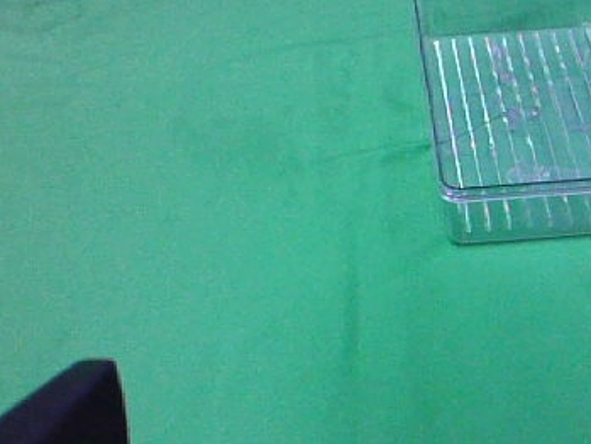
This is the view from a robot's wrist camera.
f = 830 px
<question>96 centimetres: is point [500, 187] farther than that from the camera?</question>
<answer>No</answer>
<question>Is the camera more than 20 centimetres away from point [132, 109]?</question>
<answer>Yes</answer>
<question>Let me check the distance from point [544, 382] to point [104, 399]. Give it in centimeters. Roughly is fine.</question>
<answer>31 centimetres</answer>
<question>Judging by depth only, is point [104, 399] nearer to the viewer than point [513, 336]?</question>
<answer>Yes</answer>
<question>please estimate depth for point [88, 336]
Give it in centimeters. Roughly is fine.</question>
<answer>43 centimetres</answer>
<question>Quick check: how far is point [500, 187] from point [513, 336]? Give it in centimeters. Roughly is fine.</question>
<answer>7 centimetres</answer>
